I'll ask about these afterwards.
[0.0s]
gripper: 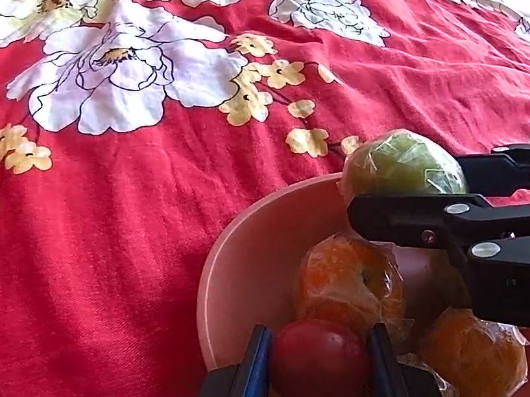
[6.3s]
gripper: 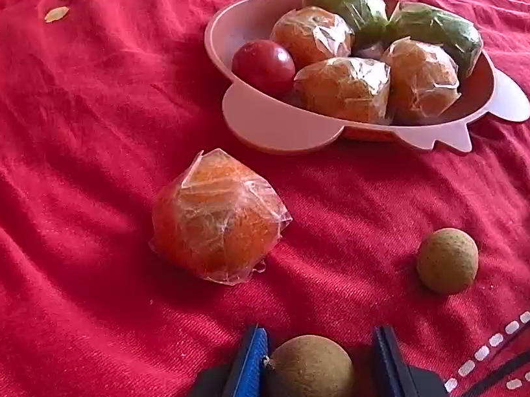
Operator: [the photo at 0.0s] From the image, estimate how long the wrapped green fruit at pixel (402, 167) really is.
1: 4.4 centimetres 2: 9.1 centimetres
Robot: 1: 4.4 centimetres
